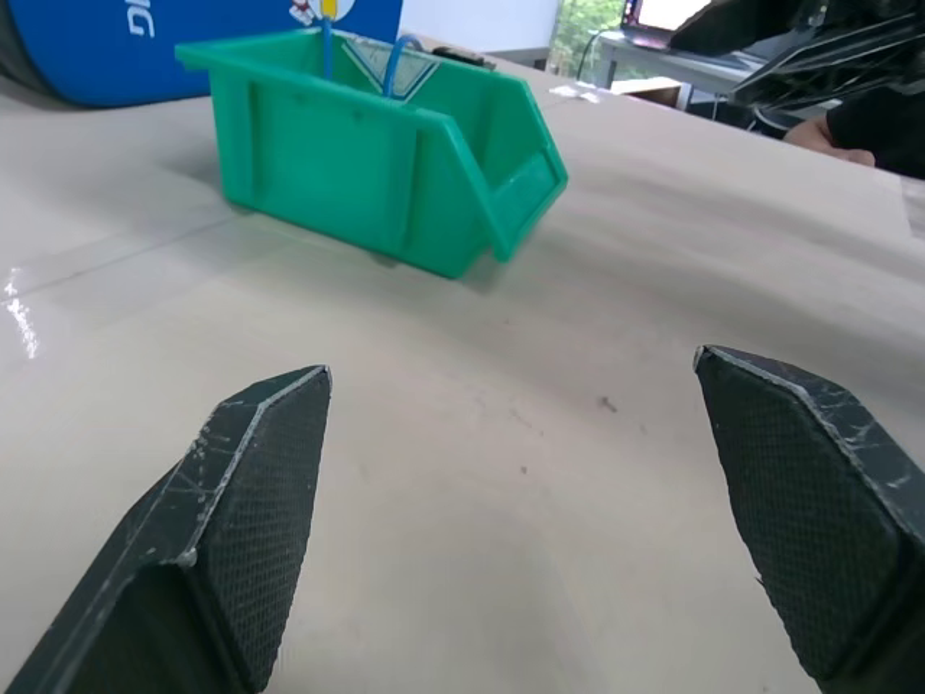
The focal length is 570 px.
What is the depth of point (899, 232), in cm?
46.9
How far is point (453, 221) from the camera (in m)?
0.259
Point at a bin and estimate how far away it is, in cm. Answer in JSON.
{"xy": [431, 177], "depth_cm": 24.9}
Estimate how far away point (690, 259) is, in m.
0.353
